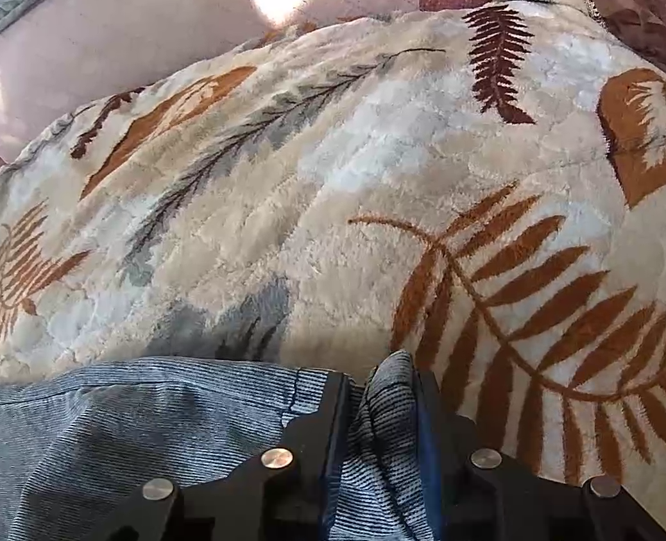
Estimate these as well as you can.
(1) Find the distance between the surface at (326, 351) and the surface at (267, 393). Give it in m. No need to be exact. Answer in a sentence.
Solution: It's about 0.03 meters.
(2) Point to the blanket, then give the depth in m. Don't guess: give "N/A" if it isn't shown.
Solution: (434, 213), 0.18 meters
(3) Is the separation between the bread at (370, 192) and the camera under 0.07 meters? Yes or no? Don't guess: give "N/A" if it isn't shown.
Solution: N/A
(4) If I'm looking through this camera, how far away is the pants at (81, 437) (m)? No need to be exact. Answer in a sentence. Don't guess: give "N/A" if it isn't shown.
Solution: It's about 0.12 meters away.
